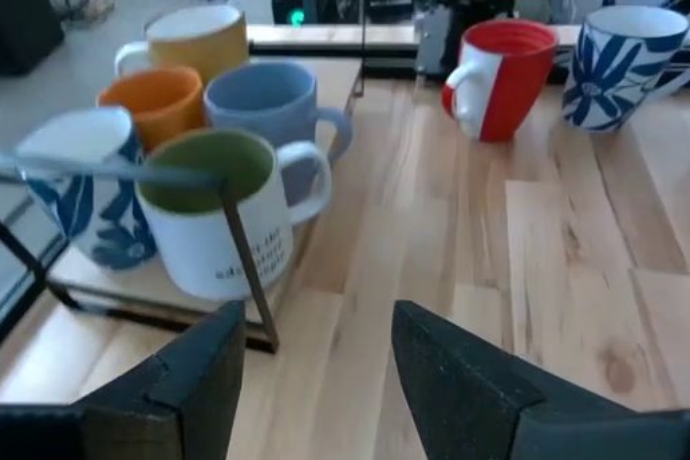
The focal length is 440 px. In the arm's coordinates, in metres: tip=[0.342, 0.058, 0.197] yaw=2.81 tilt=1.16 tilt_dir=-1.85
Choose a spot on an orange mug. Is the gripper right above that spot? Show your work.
Orange mug: at (158, 93)
Spot straight below the gripper: below the picture
Gap right in the picture ≈ -0.129 m
Gap up in the picture ≈ 0.295 m
Picture right, in the arm's axes = (cos(yaw), sin(yaw)) = (cos(2.81), sin(2.81)) = (-0.946, 0.326)
Picture up, in the arm's axes = (-sin(yaw), cos(yaw)) = (-0.326, -0.946)
Move = gap right × picture right + gap up × picture up = -0.129 × (-0.946, 0.326) + 0.295 × (-0.326, -0.946) = (0.026, -0.321) m
Target = tip + move = (0.342, 0.058) + (0.026, -0.321) = (0.368, -0.263) m
Length of the move = √(0.026² + (-0.321)²) = 0.322 m
Lined up (within 0.02 m)? 0.322 ≥ 0.02, so no
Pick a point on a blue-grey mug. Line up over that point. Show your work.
Blue-grey mug: at (263, 94)
Spot straight below the gripper: below the picture
Gap right in the picture ≈ -0.040 m
Gap up in the picture ≈ 0.290 m
Picture right, in the arm's axes = (cos(yaw), sin(yaw)) = (cos(2.81), sin(2.81)) = (-0.946, 0.326)
Picture up, in the arm's axes = (-sin(yaw), cos(yaw)) = (-0.326, -0.946)
Move = gap right × picture right + gap up × picture up = -0.040 × (-0.946, 0.326) + 0.290 × (-0.326, -0.946) = (-0.057, -0.287) m
Target = tip + move = (0.342, 0.058) + (-0.057, -0.287) = (0.285, -0.229) m
Length of the move = √((-0.057)² + (-0.287)²) = 0.293 m
Lined up to begin with (within 0.02 m)? 0.293 ≥ 0.02, so no
